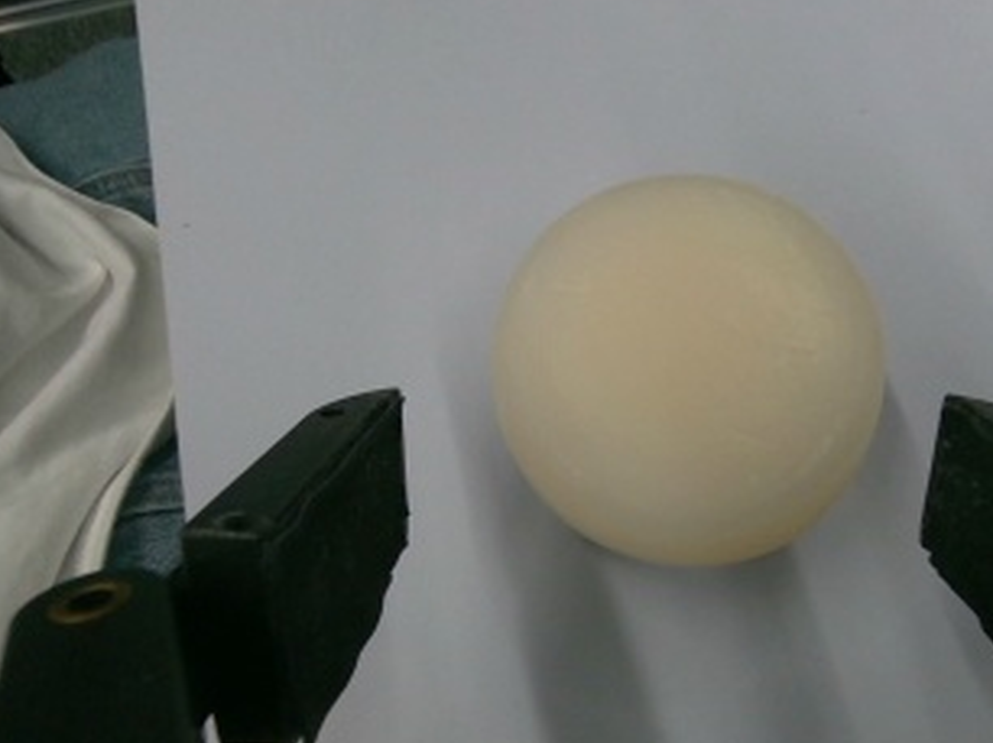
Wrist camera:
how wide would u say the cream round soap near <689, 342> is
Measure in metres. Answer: Around 0.062 metres across.
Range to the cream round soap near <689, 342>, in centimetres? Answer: It's roughly 11.0 centimetres from the lens.
